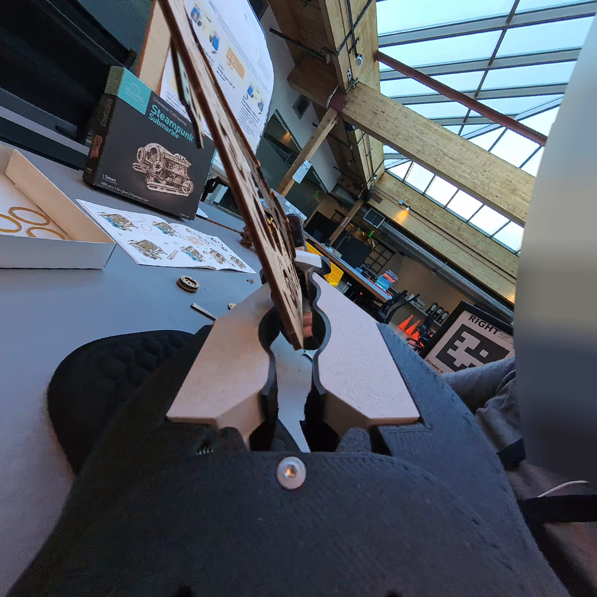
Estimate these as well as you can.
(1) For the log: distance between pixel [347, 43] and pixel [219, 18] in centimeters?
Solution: ~473.5 centimeters
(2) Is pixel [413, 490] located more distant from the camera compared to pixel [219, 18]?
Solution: no
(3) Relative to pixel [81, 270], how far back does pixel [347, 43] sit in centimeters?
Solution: ~354.6 centimeters
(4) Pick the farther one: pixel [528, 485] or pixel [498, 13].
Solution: pixel [498, 13]
